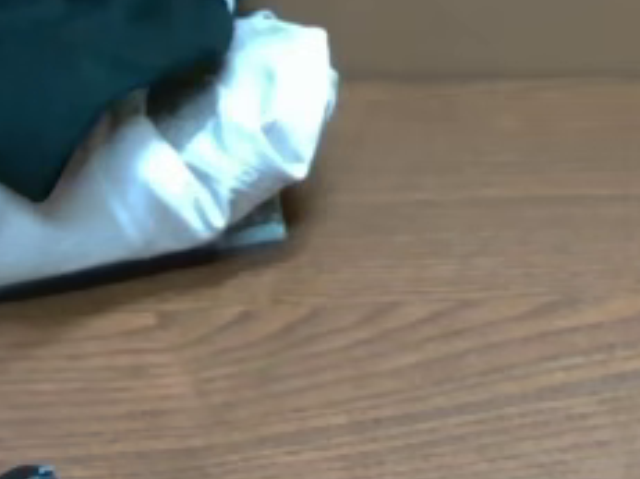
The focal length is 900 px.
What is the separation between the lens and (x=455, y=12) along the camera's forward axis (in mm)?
584

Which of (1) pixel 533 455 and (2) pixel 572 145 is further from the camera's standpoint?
(2) pixel 572 145

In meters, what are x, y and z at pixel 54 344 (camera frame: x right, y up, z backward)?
(-0.106, -0.043, -0.401)

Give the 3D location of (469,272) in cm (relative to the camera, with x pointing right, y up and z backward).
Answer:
(7.1, -1.6, -42.0)

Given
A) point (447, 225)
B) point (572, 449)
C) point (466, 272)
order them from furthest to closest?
point (447, 225)
point (466, 272)
point (572, 449)

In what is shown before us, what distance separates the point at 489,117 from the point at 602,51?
0.350 ft

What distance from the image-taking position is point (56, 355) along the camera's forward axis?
394mm

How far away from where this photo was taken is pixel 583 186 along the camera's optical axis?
478 millimetres

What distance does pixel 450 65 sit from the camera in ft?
1.990

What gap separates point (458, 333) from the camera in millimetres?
383

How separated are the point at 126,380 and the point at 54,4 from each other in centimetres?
18.5

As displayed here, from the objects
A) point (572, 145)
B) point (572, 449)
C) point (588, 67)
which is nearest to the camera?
point (572, 449)

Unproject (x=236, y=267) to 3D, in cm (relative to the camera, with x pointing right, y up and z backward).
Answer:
(-3.6, -1.3, -43.8)

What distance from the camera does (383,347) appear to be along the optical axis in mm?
379

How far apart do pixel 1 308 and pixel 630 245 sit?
0.288m

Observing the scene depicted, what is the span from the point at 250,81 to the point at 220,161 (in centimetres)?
4.6

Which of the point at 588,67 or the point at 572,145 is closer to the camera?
the point at 572,145

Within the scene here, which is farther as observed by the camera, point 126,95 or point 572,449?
point 126,95

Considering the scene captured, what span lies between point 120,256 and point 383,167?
16.4cm

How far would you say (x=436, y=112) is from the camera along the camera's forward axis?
568 mm

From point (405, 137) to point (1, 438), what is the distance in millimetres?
282

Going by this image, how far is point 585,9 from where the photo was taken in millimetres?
575

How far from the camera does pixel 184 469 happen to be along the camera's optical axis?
0.335 metres
